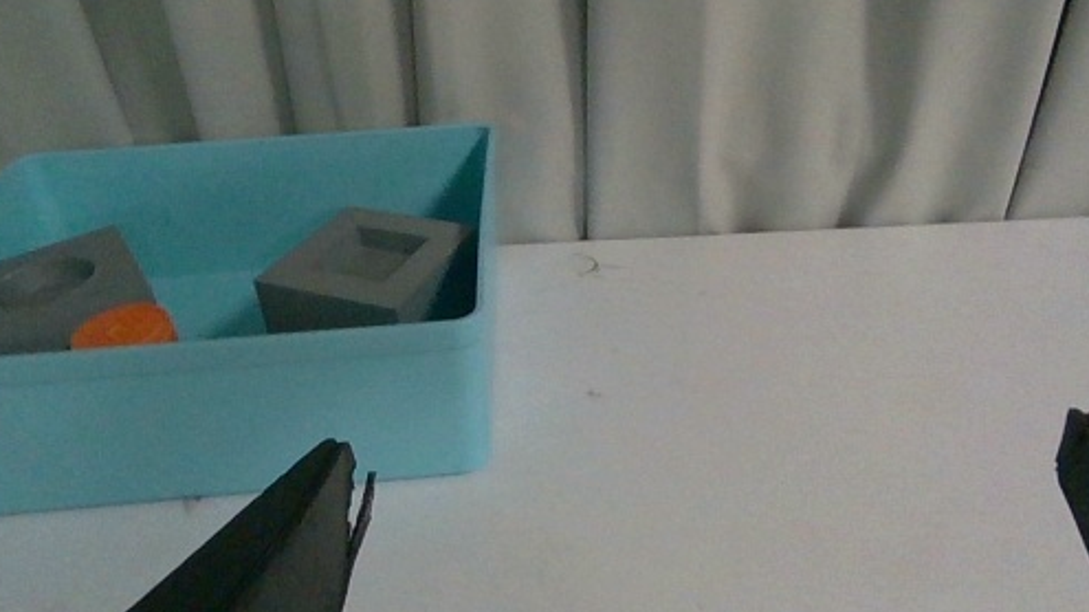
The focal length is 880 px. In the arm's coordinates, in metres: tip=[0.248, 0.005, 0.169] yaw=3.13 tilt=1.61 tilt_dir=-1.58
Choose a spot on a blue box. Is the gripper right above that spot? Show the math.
Blue box: at (56, 447)
Where the gripper would land: below the picture
Error right in the picture: about -0.278 m
Error up in the picture: about 0.246 m
Picture right, in the arm's axes = (cos(yaw), sin(yaw)) = (cos(3.13), sin(3.13)) = (-1.000, 0.012)
Picture up, in the arm's axes = (-sin(yaw), cos(yaw)) = (-0.012, -1.000)
Move = error right * picture right + error up * picture up = -0.278 * (-1.000, 0.012) + 0.246 * (-0.012, -1.000) = (0.275, -0.249) m
New position = tip + move = (0.248, 0.005) + (0.275, -0.249) = (0.523, -0.244) m
Length of the move = sqrt(0.275^2 + (-0.249)^2) = 0.371 m
Lined up (within 0.02 m)? 0.371 >= 0.02, so no
